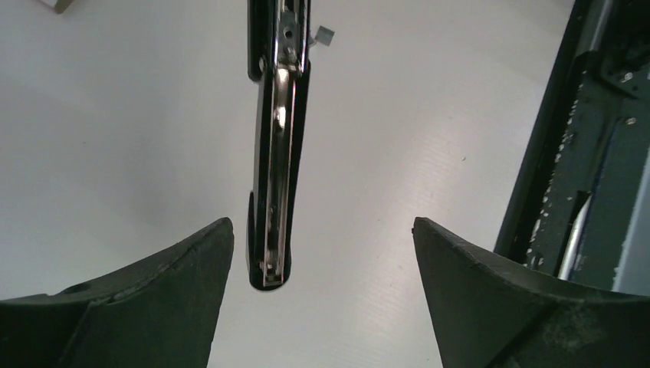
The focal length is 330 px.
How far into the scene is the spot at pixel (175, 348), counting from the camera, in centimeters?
9.2 centimeters
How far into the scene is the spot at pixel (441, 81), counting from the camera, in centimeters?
35.8 centimeters
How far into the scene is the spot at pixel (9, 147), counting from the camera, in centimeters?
27.3 centimeters
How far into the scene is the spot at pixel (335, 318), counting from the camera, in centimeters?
31.9 centimeters
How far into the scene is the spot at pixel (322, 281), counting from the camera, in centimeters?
31.8 centimeters
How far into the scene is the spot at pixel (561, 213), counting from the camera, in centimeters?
37.6 centimeters
